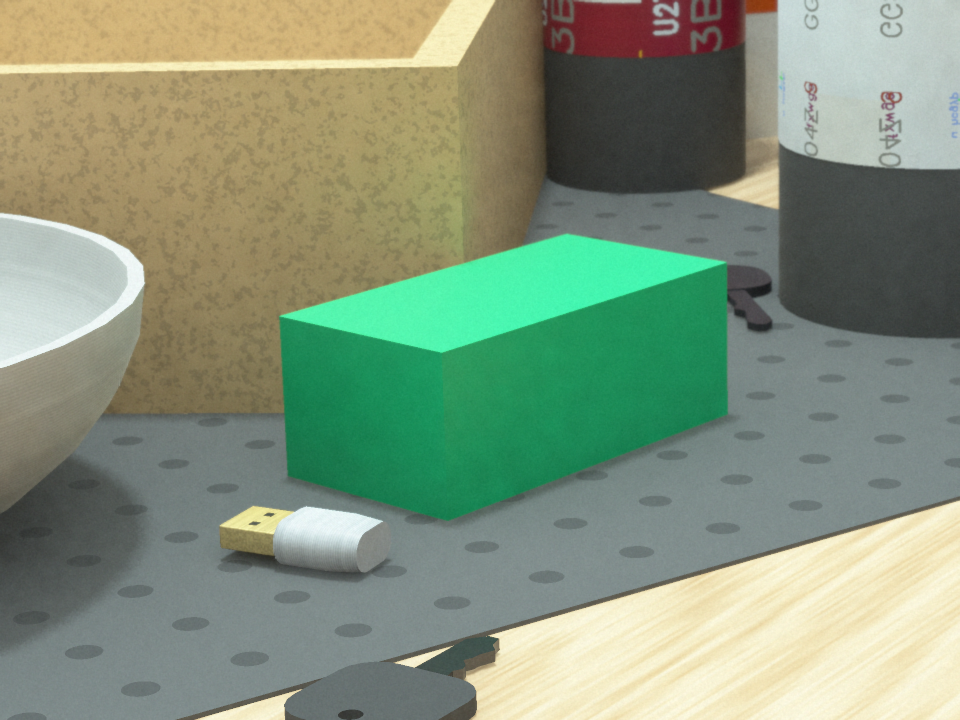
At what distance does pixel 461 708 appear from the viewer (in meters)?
0.421

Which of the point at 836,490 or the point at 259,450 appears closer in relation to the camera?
the point at 836,490

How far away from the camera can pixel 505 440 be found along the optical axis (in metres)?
0.520

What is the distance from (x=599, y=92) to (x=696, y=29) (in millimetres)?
33

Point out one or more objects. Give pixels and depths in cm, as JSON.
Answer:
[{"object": "block", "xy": [503, 372], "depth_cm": 51.6}]

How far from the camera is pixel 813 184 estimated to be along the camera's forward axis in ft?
2.071

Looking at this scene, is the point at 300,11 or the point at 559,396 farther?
the point at 300,11

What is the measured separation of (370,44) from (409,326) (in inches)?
17.59

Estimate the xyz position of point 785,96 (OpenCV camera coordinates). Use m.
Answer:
(0.072, -0.062, 0.638)

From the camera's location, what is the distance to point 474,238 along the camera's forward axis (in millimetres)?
594

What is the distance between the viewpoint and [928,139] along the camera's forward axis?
611 millimetres

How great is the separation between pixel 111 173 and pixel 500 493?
0.382 feet

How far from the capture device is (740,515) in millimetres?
509

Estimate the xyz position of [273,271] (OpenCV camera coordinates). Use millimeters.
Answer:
(-44, -19, 574)

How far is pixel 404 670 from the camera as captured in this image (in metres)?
0.435

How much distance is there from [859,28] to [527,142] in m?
0.154

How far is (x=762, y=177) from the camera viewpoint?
0.804 metres

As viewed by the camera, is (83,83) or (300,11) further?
(300,11)
